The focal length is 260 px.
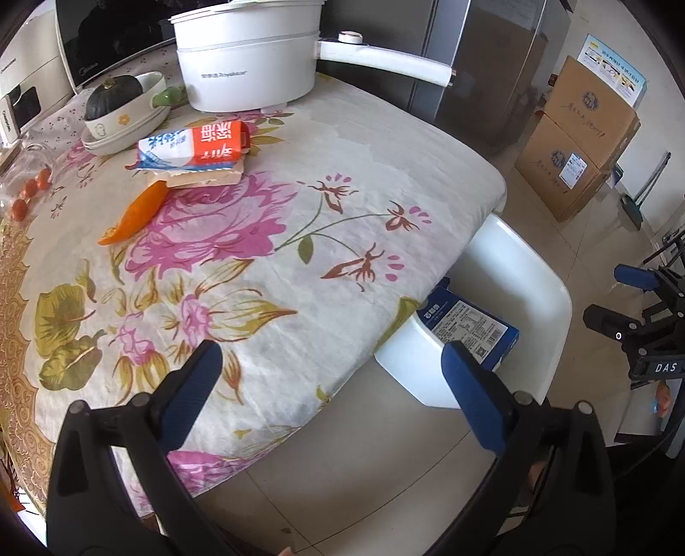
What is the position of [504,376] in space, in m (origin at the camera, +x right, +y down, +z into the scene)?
(0.267, 0.166, 0.316)

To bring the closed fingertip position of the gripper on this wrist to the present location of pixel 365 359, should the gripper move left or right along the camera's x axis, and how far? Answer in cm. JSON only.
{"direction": "right", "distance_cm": 2.5}

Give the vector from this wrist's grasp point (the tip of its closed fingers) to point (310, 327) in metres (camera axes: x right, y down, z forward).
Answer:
(-0.014, 0.006, 0.050)

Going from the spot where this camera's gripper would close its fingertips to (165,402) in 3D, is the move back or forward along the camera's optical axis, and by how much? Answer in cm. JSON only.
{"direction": "back", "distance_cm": 6.8}

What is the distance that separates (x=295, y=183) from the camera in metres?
0.25

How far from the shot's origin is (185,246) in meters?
0.21

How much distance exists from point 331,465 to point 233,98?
605 mm

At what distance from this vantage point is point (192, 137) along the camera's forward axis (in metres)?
0.22

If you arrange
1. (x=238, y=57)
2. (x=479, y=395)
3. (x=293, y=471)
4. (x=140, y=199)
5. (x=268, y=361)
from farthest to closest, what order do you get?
(x=293, y=471), (x=238, y=57), (x=140, y=199), (x=268, y=361), (x=479, y=395)

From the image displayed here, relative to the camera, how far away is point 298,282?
7.79 inches

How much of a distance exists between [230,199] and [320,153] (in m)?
0.12

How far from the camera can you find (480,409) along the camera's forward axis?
0.07 metres

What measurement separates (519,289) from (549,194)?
2.512 feet

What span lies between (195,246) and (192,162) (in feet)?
0.28

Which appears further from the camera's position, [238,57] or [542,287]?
[542,287]

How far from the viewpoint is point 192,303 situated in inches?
7.23

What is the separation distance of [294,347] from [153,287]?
13.3 cm

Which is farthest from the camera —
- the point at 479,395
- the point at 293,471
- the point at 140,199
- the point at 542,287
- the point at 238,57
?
the point at 293,471

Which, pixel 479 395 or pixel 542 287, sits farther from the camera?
pixel 542 287

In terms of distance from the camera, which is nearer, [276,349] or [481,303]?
[276,349]

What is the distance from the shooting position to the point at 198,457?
12.9 centimetres

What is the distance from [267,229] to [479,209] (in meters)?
0.23

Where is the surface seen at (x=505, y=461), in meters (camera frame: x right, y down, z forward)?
(0.043, 0.047, 0.040)

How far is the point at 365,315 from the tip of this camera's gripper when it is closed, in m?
0.06

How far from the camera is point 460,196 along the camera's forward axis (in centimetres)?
26.3

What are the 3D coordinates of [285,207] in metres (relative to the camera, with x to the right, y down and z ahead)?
(-0.042, -0.056, 0.235)

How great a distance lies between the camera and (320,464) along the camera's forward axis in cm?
37.2
